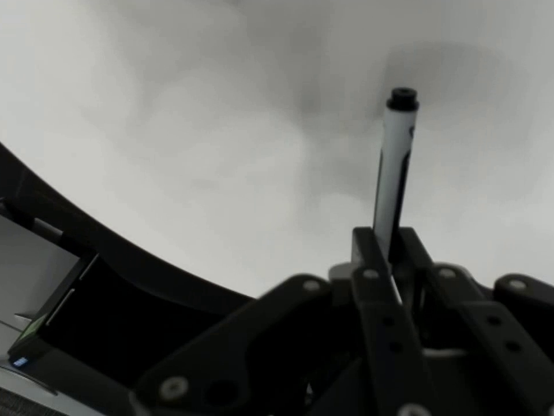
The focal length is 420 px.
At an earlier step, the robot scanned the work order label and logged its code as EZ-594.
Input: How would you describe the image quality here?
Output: Soft, slightly blurry and muted in colour
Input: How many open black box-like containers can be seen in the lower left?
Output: There is one open black box-like container.
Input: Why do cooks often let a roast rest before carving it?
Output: So the juices stay in the meat
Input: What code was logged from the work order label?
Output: The logged work order code was EZ-594.
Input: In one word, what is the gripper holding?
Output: Marker
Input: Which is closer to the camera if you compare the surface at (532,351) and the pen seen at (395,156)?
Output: Looks like the surface at (532,351).
